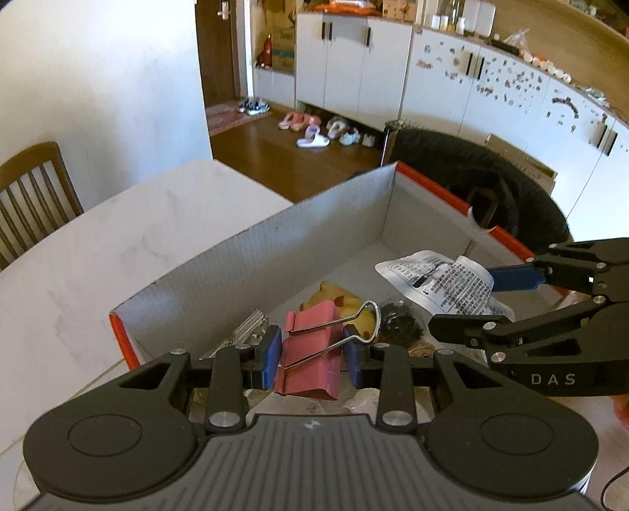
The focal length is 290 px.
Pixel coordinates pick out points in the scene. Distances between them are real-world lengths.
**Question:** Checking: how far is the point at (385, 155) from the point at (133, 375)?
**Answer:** 0.624 m or so.

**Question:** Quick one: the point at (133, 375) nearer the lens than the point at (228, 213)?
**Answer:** Yep

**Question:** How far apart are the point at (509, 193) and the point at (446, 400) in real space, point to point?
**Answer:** Approximately 0.499 m.

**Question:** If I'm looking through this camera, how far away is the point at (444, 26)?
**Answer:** Estimated at 1.195 m.

